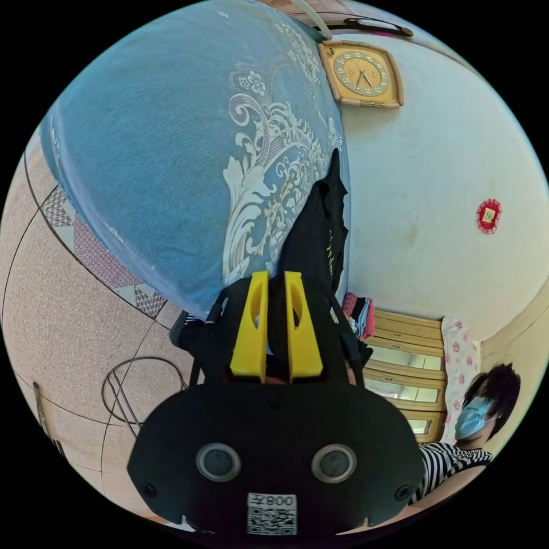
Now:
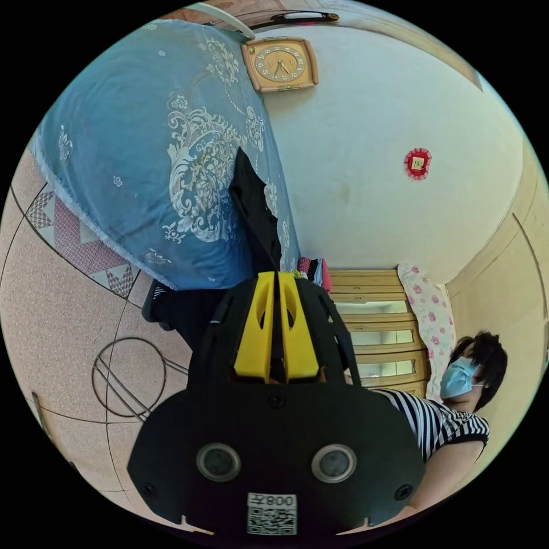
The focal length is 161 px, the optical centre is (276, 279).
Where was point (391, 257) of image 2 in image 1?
[439, 308]
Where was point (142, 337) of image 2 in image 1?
[164, 357]
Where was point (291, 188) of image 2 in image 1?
[355, 220]
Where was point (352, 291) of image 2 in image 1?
[392, 338]
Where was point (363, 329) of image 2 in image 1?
[393, 381]
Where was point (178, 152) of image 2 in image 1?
[245, 177]
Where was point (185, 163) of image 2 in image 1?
[256, 202]
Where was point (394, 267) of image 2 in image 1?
[439, 319]
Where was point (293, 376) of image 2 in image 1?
on the gripper
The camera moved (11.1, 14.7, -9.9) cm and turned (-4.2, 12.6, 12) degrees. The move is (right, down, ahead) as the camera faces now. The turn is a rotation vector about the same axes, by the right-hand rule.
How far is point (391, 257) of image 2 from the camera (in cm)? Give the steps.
Match in image 1: (439, 308)
Lens distortion: too large to triangulate
Depth by eye ≈ 174.7 cm
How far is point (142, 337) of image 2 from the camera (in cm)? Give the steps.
Match in image 1: (164, 357)
Lens distortion: too large to triangulate
Depth by eye ≈ 58.6 cm
